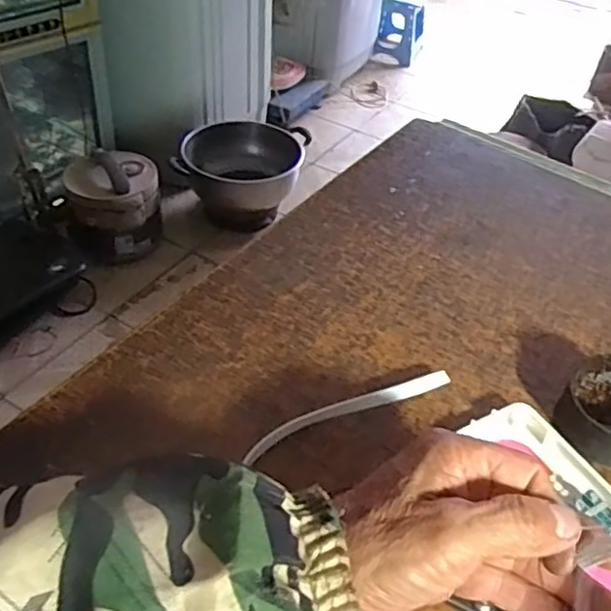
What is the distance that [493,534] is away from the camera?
266 millimetres

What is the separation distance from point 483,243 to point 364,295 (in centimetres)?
12.7

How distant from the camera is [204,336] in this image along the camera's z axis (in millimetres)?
443

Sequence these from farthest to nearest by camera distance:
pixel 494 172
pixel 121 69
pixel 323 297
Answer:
pixel 121 69 → pixel 494 172 → pixel 323 297

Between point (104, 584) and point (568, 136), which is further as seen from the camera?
point (568, 136)

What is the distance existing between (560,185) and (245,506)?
0.48 m

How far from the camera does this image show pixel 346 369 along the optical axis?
1.431 feet

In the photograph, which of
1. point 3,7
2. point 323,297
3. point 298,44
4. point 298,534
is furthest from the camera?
point 298,44

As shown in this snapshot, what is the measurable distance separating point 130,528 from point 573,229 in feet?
1.50

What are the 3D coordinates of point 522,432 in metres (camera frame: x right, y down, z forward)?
(0.132, 0.076, 0.408)

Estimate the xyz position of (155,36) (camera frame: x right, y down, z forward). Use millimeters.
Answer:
(-356, -639, 1543)

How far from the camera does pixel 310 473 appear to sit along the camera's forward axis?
0.39m

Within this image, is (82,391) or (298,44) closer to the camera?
(82,391)

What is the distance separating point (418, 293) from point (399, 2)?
2460 mm

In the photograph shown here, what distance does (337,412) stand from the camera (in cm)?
40.6

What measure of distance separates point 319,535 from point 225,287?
23.9 cm

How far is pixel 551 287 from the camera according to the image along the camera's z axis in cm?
51.5

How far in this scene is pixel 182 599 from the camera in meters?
0.24

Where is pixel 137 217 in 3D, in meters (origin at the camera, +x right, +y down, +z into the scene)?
(-0.391, -0.206, 1.543)

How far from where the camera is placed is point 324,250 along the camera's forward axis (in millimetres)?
517

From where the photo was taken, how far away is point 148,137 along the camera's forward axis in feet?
5.56

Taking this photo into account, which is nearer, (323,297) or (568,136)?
(323,297)

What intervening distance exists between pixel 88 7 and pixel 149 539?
4.876 ft
